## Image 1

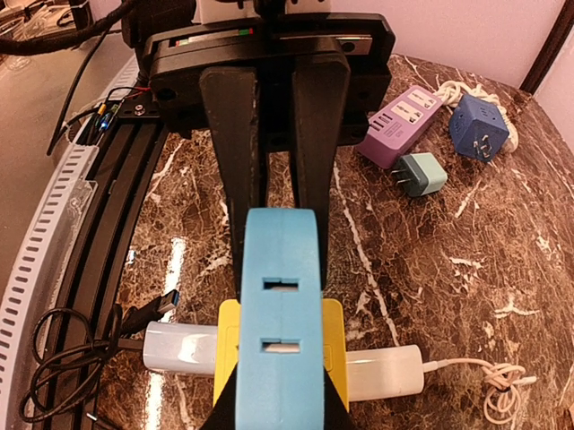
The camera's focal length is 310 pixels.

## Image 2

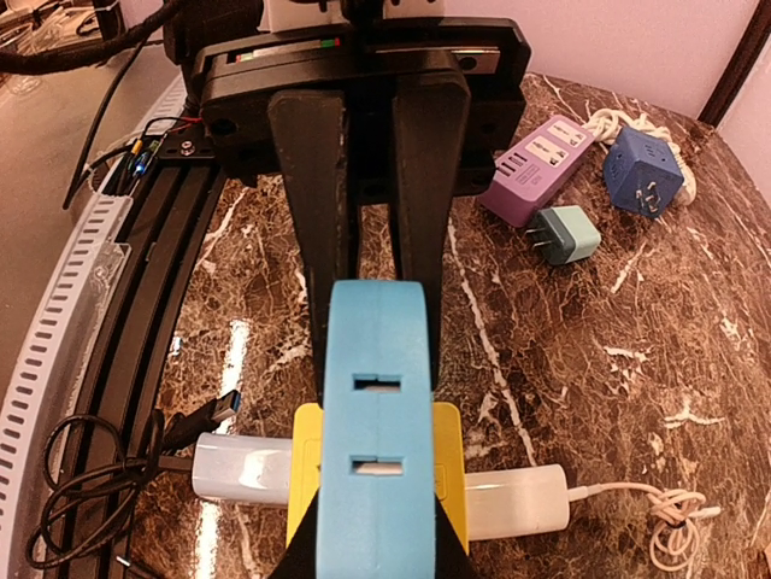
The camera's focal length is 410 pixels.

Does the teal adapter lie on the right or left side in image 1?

right

